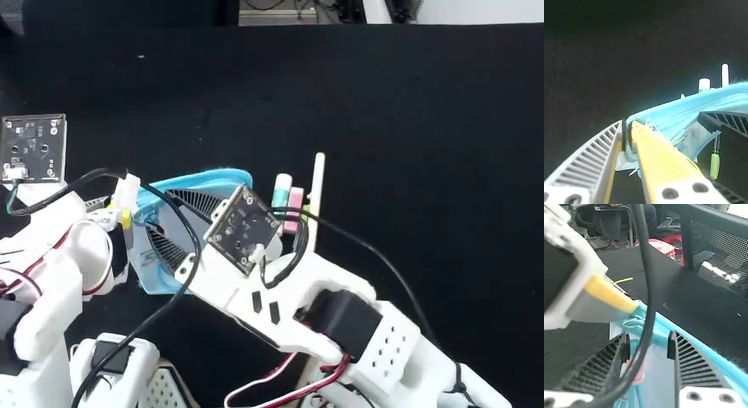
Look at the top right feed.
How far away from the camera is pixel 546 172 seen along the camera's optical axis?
0.292 metres

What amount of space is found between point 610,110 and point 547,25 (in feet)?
0.655

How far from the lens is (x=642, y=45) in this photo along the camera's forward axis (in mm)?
364

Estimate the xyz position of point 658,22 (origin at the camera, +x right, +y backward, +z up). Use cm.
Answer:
(2.4, -38.0, 15.7)

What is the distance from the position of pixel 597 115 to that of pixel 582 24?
17.9cm

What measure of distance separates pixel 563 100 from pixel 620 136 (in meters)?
0.237

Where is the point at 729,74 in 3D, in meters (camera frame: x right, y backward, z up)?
(0.155, -0.363, 0.051)

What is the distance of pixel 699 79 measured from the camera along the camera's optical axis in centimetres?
35.6

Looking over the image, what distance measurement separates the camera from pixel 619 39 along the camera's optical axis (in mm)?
363

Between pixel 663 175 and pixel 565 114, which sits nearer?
pixel 663 175

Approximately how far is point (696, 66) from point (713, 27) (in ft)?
0.317

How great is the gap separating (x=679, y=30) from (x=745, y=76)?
0.152 metres

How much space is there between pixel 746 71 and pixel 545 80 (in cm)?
36.5

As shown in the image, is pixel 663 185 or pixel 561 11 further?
pixel 561 11

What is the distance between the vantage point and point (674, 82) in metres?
0.349

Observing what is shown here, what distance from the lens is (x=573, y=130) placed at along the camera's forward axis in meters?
0.314

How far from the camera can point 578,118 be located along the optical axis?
1.048ft

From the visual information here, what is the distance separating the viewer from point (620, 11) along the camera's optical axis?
1.243 feet

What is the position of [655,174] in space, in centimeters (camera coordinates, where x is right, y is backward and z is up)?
(0.4, -8.4, -3.1)

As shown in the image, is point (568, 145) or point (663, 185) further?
point (568, 145)

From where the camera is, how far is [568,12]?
0.368m
